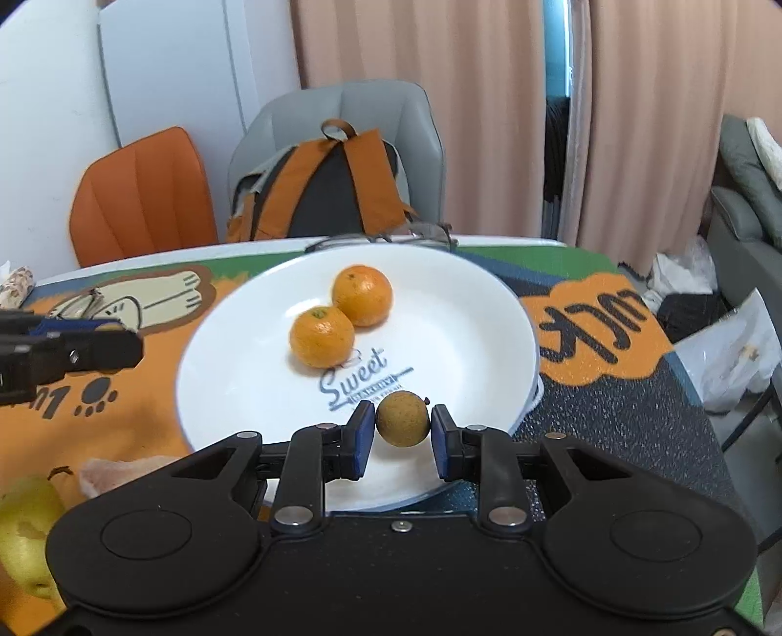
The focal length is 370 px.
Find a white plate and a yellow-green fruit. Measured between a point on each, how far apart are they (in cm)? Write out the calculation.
White plate: pixel (457, 343), depth: about 22.7 cm
Yellow-green fruit: pixel (400, 418), depth: about 12.9 cm
Gap in the image plane: about 4.2 cm
Depth gap = 22.7 - 12.9 = 9.8 cm
Distance = sqrt(gap in the image plane^2 + depth gap^2) = sqrt(4.2^2 + 9.8^2) = 10.7 cm
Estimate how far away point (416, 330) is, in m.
0.24
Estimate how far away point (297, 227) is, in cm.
57.7
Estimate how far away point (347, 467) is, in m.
0.09
